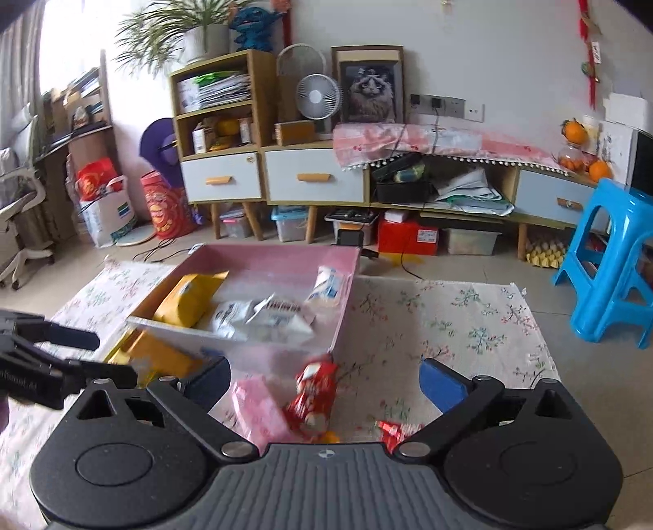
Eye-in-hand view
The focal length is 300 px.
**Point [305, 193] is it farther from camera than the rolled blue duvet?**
I can't tell, because I don't see any rolled blue duvet.

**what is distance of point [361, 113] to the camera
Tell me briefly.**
1.08 m.

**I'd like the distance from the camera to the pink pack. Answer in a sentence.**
I'd say 0.23 m.

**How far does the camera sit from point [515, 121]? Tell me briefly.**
Around 0.94 m.

